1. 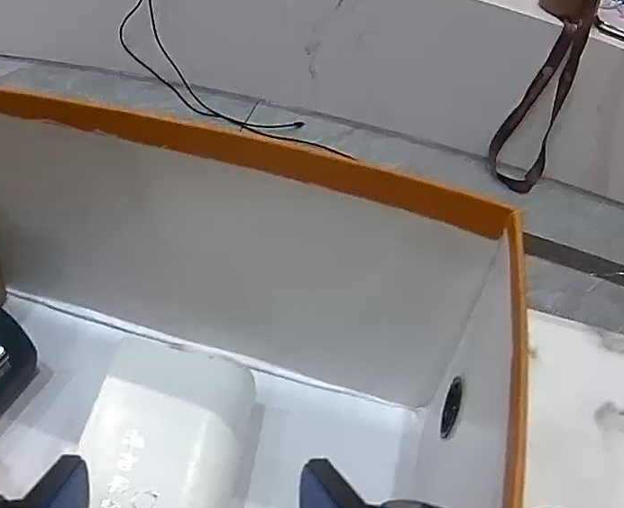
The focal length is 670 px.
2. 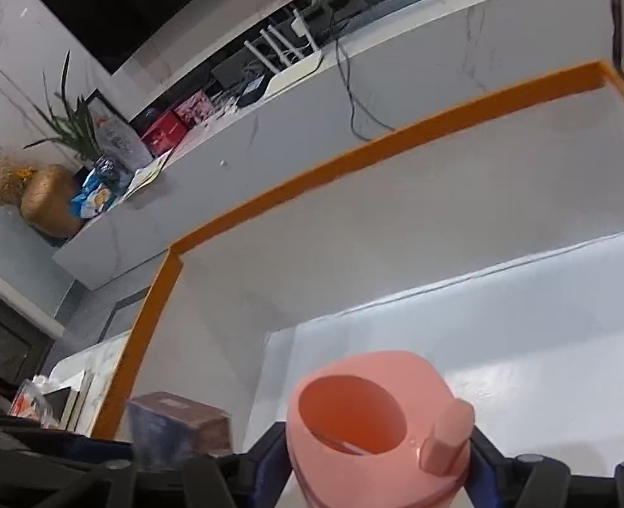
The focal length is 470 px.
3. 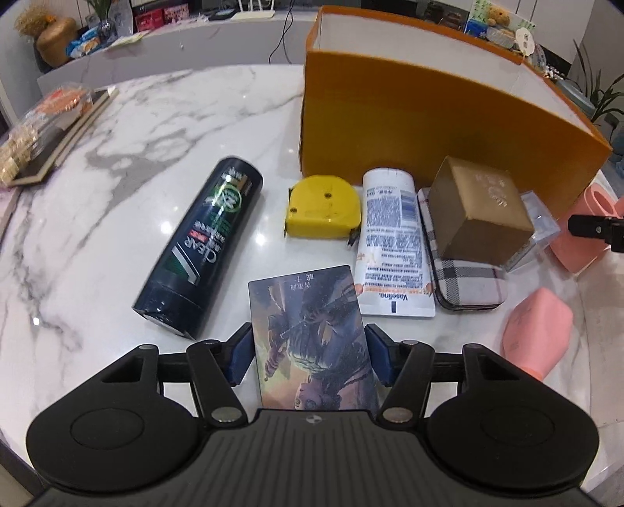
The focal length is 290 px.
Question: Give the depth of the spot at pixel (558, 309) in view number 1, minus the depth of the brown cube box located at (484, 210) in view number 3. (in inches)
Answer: 32.4 inches

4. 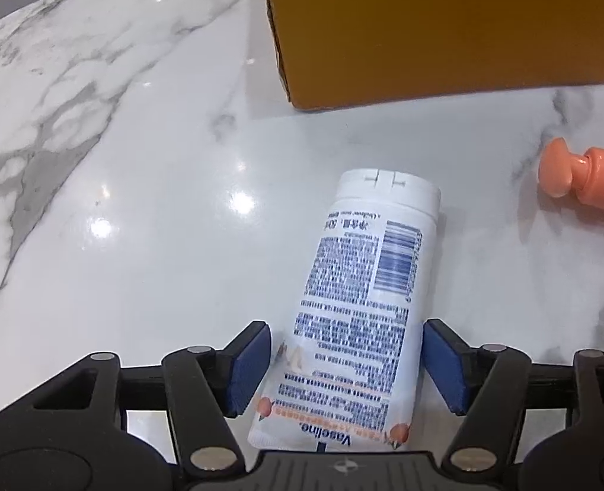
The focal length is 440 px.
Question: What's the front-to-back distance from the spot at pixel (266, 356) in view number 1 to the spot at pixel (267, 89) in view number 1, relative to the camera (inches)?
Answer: 37.8 inches

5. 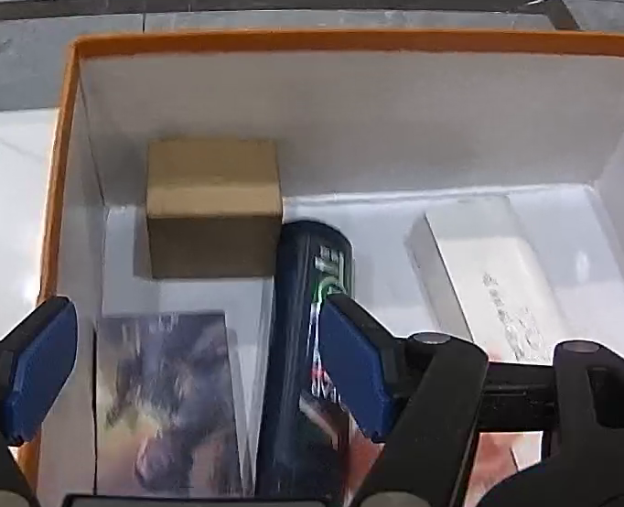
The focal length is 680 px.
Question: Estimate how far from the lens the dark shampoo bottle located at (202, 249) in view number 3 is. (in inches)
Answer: 6.6 inches

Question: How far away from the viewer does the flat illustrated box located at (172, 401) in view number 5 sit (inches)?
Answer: 10.5 inches

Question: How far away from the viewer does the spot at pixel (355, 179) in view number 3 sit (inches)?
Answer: 9.2 inches

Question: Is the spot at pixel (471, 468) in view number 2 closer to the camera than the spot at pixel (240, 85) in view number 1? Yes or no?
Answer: yes

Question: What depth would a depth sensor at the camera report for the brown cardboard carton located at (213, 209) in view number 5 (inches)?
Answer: 11.0 inches

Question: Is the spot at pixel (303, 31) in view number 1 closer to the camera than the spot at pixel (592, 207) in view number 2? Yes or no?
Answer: no

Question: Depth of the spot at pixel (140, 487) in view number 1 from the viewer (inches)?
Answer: 8.3 inches

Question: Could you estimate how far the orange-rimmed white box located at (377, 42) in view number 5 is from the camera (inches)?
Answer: 10.7 inches

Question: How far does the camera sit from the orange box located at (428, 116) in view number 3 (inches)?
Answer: 6.8 inches

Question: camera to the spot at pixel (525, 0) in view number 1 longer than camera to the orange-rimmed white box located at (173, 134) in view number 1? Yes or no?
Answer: yes

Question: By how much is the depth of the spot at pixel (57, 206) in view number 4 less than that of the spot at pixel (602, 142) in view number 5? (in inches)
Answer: 5.2 inches

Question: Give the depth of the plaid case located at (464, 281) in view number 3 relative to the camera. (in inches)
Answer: 6.8 inches

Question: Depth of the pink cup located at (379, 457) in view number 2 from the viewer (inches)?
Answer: 4.2 inches

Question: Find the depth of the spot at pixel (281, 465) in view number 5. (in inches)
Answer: 9.8 inches

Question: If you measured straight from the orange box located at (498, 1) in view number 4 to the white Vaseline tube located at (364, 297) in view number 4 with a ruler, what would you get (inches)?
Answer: 5.4 inches

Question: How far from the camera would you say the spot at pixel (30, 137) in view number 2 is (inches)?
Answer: 75.1 inches

